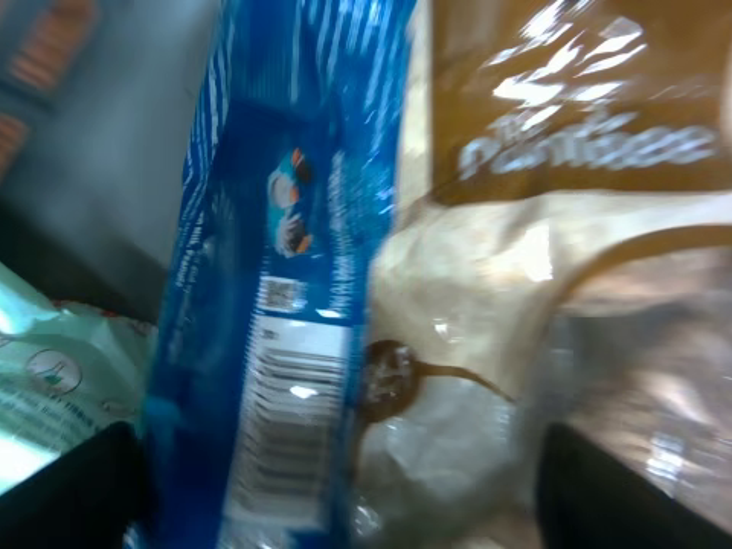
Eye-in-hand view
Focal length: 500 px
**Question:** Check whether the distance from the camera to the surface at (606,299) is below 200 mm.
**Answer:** Yes

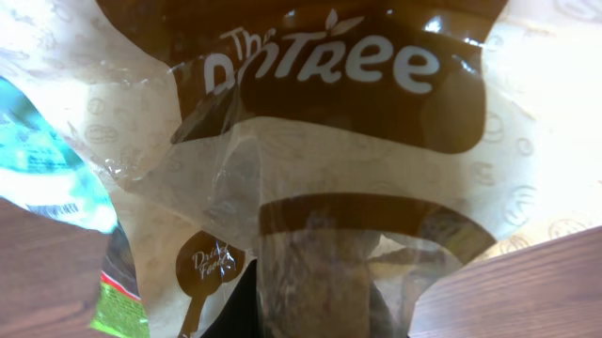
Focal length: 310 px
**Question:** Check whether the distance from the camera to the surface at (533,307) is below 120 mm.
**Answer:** No

